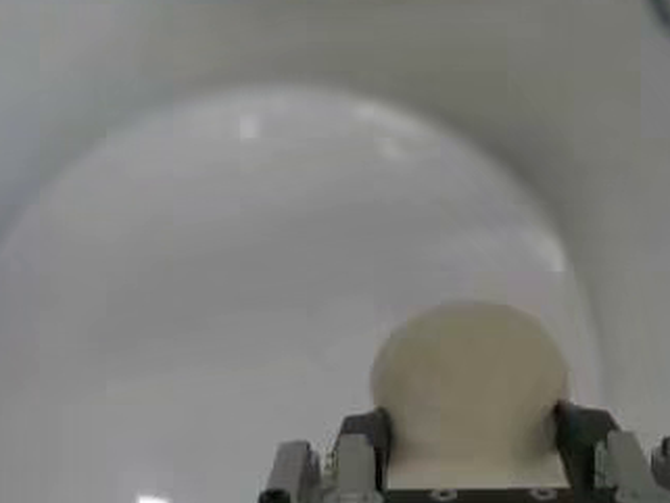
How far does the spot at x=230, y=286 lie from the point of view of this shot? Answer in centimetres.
36.2 centimetres
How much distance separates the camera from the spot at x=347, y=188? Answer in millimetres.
363 millimetres
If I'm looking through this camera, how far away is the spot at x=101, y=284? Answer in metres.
0.353 metres
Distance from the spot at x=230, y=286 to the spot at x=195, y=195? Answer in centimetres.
4.9 centimetres
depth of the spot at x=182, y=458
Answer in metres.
0.355 metres
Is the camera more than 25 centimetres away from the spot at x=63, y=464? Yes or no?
yes
